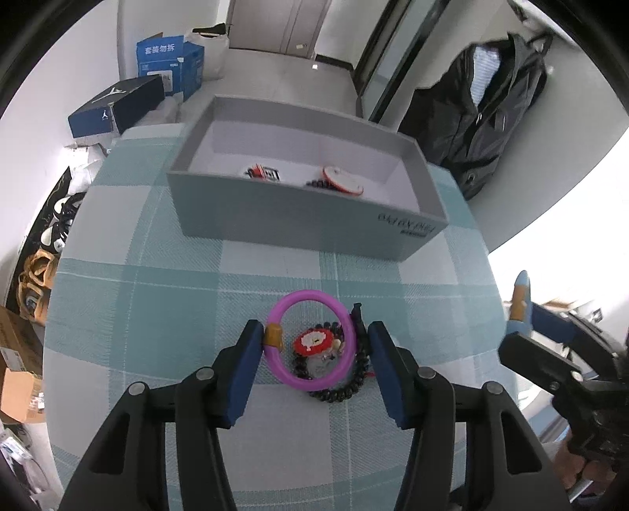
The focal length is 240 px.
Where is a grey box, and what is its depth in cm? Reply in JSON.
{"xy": [398, 213], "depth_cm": 14.0}
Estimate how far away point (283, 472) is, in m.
0.109
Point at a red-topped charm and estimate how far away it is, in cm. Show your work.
Position in the image: (313, 341)
Edge pixels: (293, 346), (333, 336)
Size in pixels = sqrt((333 - 293)^2 + (346 - 336)^2) = 41 px
Real size: about 2.4 cm
Distance from the camera = focal length * real size / size in pixels = 240 * 2.4 / 41 = 14.0 cm
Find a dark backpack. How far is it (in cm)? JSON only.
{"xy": [462, 137], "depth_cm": 34.5}
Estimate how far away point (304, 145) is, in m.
0.196
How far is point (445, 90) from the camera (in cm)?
29.3
